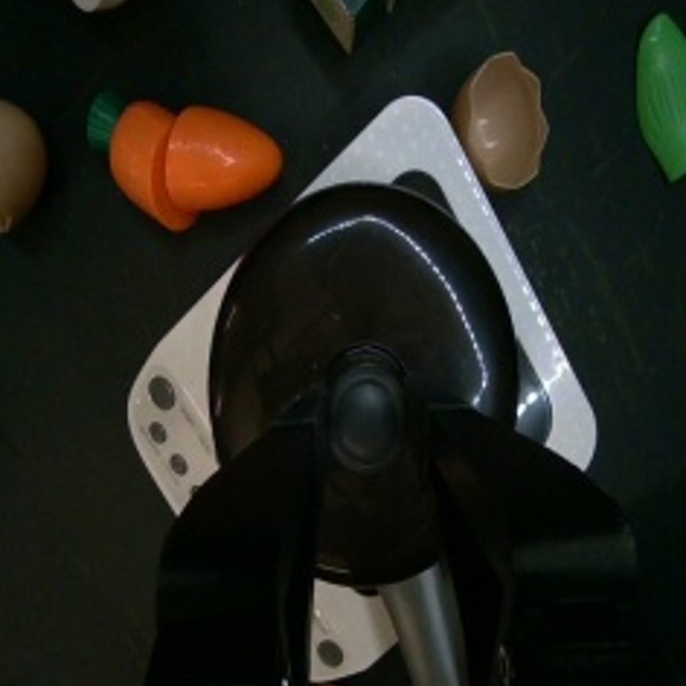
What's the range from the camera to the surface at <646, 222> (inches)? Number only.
8.9
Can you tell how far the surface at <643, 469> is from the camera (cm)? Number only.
24.0
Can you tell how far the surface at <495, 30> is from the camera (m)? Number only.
0.215
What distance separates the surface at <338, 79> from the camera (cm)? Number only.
22.0
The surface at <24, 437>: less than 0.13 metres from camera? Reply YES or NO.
NO
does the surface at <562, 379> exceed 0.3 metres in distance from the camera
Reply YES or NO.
NO
